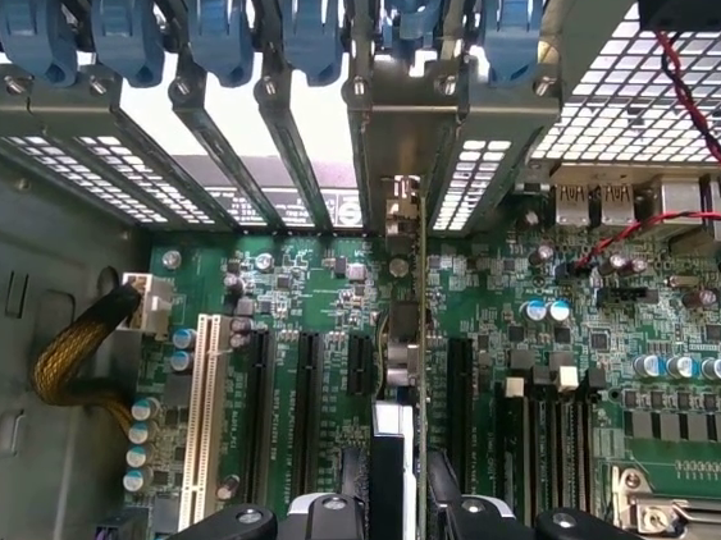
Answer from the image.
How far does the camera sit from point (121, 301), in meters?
Roughly 0.164m from the viewpoint.
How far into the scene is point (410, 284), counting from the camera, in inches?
Estimated at 8.5in.
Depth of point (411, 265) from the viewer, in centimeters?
Its depth is about 21.8cm.
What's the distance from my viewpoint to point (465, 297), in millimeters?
I'd say 214mm.
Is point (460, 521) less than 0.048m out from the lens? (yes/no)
No
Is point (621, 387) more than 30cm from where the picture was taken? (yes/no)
No
